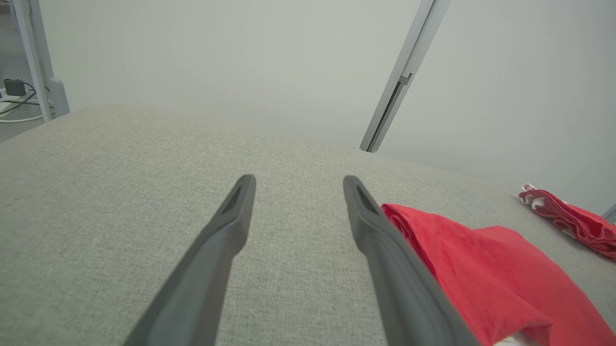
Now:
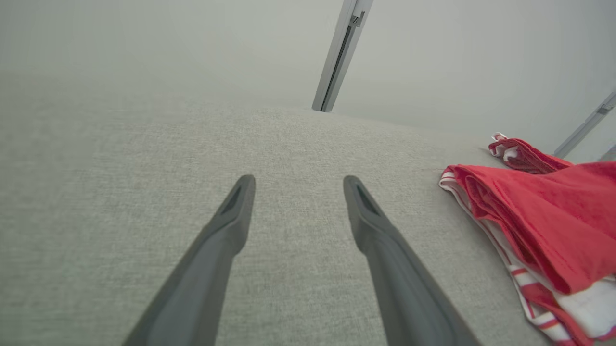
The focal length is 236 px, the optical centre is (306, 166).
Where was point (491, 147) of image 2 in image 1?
[521, 195]
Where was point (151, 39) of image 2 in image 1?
[243, 88]
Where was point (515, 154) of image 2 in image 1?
[542, 204]
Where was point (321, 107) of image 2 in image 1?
[368, 148]
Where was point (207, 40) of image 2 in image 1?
[284, 90]
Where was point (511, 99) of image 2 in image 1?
[555, 154]
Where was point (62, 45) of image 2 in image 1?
[179, 87]
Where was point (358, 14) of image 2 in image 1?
[406, 75]
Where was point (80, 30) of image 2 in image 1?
[195, 78]
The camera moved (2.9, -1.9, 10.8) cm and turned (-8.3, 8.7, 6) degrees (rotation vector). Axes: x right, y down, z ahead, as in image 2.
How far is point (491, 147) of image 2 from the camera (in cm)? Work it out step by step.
In image 1: (521, 195)
Lens distortion: too large to triangulate
Estimated depth ≈ 40.6 cm
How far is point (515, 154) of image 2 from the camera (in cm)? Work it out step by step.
In image 1: (542, 204)
Lens distortion: too large to triangulate
Estimated depth ≈ 37.1 cm
